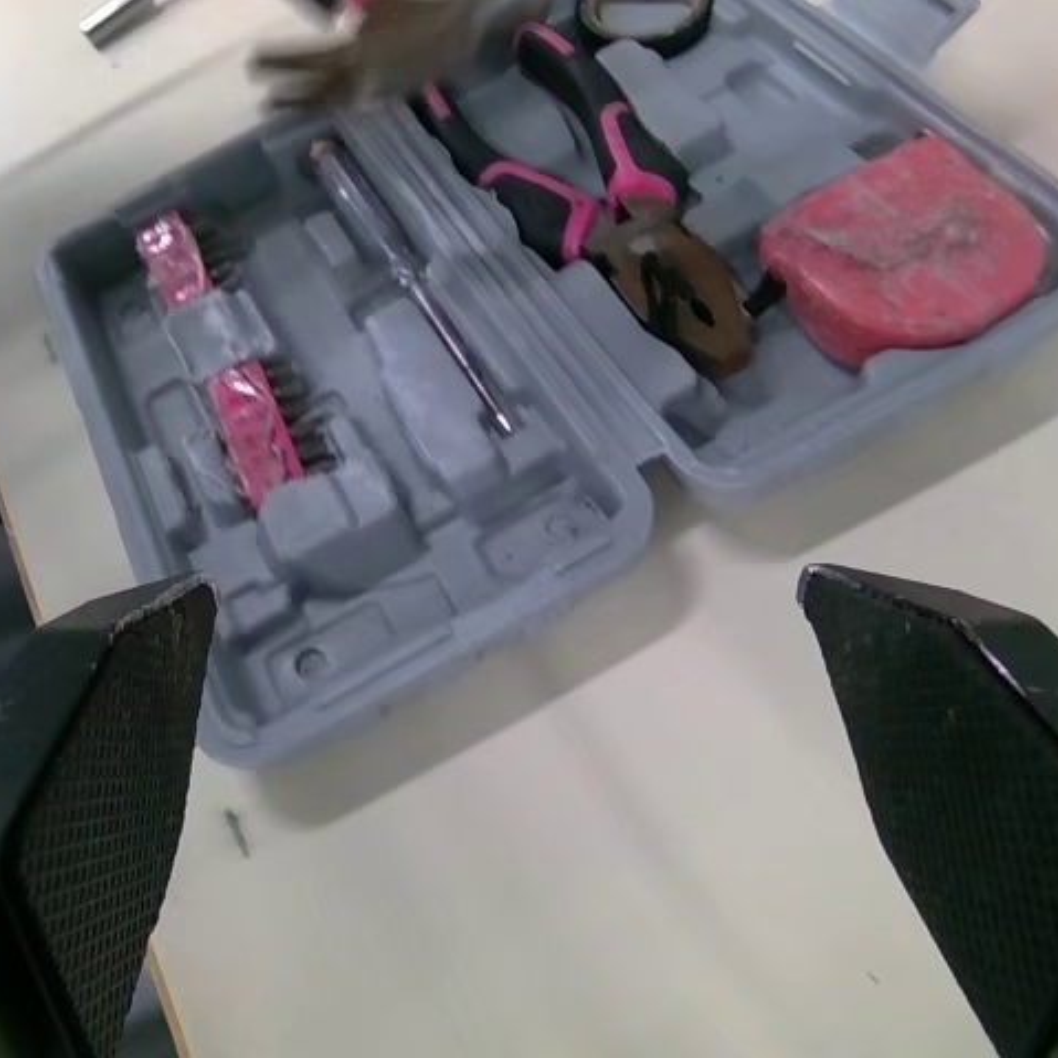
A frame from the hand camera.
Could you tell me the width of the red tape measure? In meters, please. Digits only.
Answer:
0.060
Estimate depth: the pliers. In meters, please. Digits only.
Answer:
0.241
